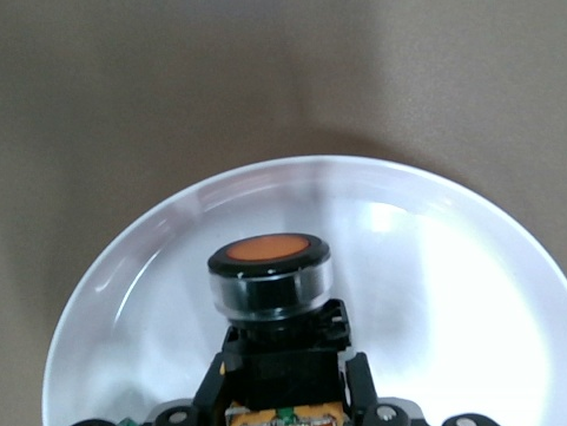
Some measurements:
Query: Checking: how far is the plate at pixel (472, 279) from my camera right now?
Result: 0.142 m
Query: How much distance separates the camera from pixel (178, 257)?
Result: 0.146 m
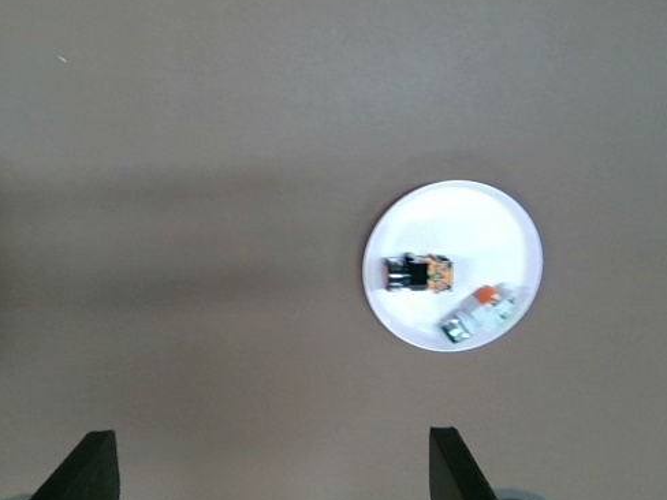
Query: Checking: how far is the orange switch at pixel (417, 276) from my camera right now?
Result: 0.543 m
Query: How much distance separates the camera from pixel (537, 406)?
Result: 0.616 m
